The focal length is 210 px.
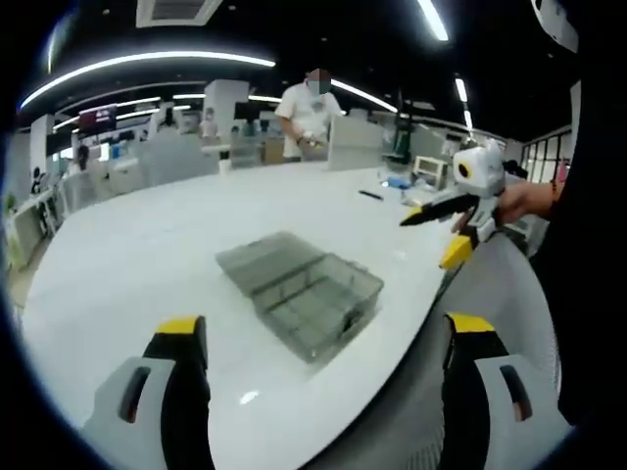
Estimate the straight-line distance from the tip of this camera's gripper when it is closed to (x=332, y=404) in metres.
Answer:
0.153

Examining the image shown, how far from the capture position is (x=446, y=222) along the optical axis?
697 millimetres

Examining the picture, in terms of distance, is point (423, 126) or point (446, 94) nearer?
point (446, 94)

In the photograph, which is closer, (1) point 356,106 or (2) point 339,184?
(2) point 339,184

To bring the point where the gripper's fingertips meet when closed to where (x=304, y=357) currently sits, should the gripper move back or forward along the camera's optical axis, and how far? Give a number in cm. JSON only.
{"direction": "forward", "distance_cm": 10.1}

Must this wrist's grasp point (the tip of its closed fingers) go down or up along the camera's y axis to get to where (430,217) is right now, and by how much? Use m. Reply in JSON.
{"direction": "up", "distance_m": 0.068}

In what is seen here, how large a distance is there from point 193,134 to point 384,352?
1.443 meters

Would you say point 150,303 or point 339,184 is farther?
point 339,184

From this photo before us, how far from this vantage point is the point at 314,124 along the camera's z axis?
154.3cm

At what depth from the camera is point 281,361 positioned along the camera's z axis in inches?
8.52

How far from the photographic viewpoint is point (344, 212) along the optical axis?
66.7 cm

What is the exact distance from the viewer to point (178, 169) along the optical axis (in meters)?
1.004

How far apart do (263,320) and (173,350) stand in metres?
0.231

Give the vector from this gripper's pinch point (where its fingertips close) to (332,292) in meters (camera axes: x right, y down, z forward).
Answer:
(0.020, 0.059, 0.219)

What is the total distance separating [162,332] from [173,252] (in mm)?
410

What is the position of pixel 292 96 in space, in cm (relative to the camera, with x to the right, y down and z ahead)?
(-23.9, -105.5, 142.7)

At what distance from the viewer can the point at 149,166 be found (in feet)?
2.714

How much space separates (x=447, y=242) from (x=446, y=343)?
0.567 m

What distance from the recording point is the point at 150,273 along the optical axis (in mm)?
305

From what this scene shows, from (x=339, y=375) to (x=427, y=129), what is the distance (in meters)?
6.261

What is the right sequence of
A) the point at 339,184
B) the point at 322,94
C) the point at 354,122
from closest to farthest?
1. the point at 339,184
2. the point at 354,122
3. the point at 322,94

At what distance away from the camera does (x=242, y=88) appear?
4.125 metres

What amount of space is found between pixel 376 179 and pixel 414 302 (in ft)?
3.299

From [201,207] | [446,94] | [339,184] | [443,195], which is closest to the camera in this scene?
[443,195]

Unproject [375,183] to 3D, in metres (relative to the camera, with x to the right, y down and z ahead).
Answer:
(0.296, -0.245, 1.114)

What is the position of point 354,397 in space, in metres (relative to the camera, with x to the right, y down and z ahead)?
(0.036, 0.194, 0.178)

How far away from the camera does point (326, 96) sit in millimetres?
1517
